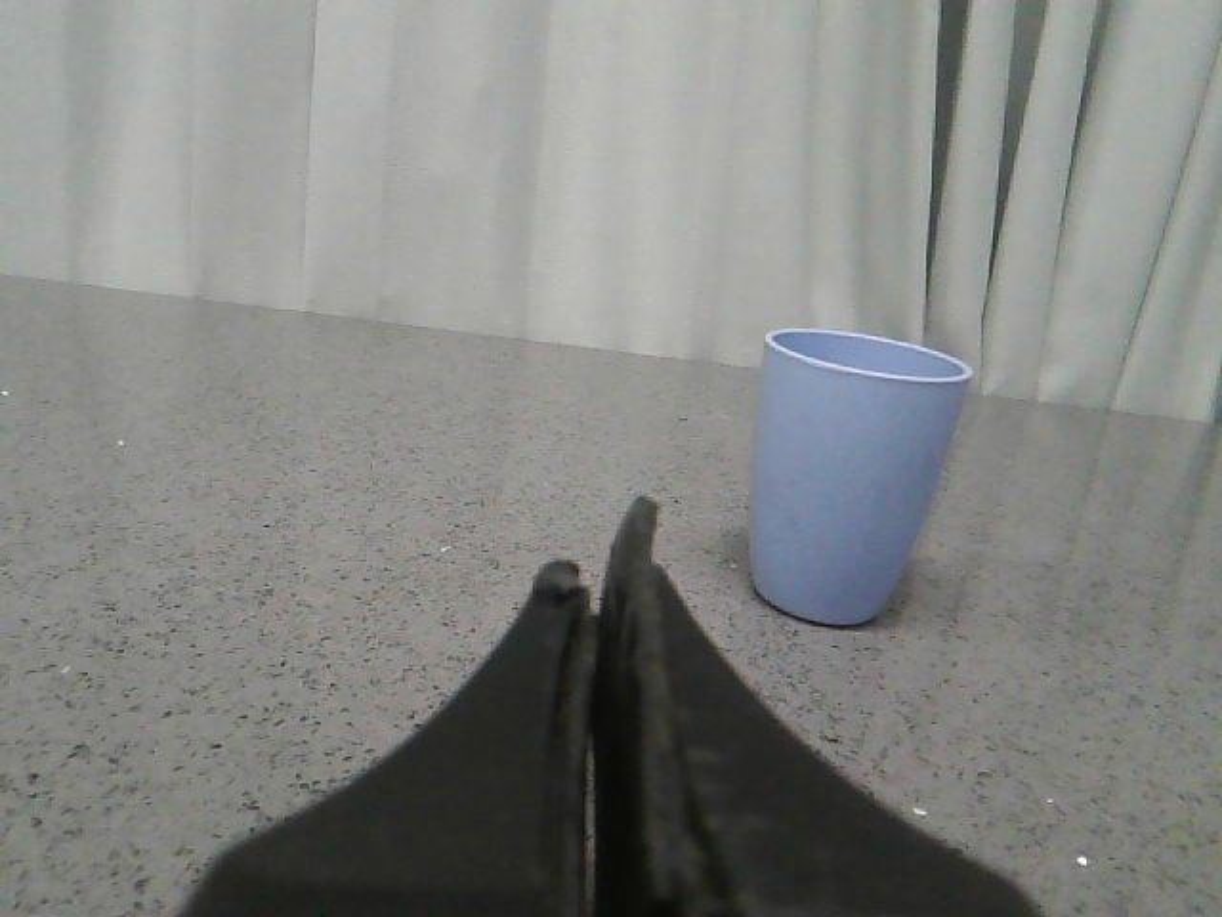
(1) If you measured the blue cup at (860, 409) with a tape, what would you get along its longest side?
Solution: I'd put the blue cup at (860, 409) at 12.1 centimeters.
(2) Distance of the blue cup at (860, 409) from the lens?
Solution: Maybe 33.0 centimeters.
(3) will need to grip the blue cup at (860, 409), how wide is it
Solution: Around 6.7 centimeters across.
